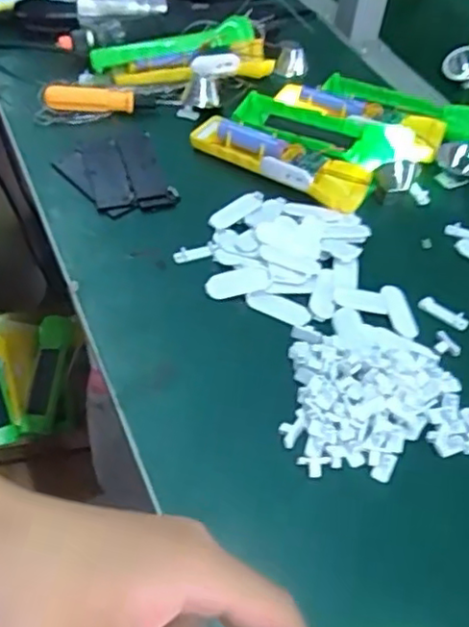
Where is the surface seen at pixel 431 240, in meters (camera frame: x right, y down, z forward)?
(0.168, -0.062, 0.551)

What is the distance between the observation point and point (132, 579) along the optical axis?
23.0 cm

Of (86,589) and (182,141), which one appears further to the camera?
(182,141)

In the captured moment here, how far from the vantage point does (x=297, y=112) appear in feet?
2.057

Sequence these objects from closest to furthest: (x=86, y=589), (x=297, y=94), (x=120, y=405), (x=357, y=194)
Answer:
(x=86, y=589) < (x=120, y=405) < (x=357, y=194) < (x=297, y=94)

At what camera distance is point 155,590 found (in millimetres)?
230

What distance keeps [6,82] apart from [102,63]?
0.332 feet

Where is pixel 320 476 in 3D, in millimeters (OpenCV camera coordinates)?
(53, 101, 399)

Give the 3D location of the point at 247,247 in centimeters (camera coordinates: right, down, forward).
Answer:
(1.0, -5.2, 51.2)

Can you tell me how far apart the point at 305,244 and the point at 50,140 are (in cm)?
26.7

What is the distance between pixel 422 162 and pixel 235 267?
0.232m

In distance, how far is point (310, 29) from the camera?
724 mm

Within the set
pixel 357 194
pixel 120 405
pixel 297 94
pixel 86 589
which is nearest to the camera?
pixel 86 589

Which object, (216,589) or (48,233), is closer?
(216,589)

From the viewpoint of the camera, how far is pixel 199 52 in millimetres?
654

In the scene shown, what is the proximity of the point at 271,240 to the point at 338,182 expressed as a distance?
97 millimetres

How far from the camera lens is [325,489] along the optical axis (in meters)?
0.397

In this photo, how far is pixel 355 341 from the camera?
45.3 centimetres

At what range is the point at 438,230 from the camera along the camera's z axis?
22.07 inches

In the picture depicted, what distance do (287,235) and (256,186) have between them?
71 mm

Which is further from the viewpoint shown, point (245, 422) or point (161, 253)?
point (161, 253)

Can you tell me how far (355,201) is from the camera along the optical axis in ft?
1.874

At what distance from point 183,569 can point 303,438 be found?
183 millimetres
